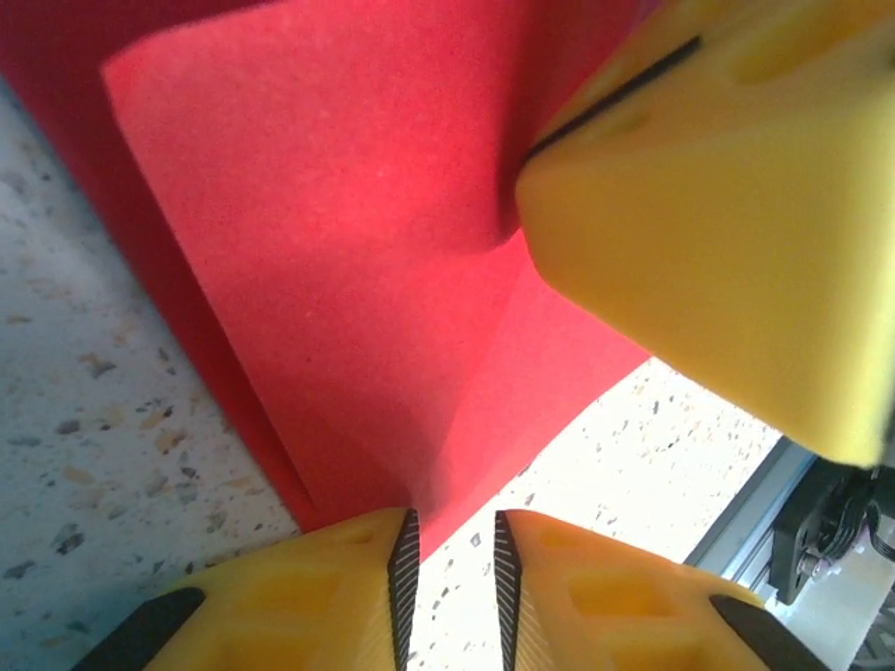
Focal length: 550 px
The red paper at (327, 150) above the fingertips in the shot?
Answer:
Yes.
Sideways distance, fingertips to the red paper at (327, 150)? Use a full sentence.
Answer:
The off-center distance of the red paper from the gripper centerline is 0.6 inches to the left.
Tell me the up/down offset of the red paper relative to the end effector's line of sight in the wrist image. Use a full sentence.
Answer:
The TCP, moving up or down in the tool frame to center on the red paper, needs to go 2.5 inches up.
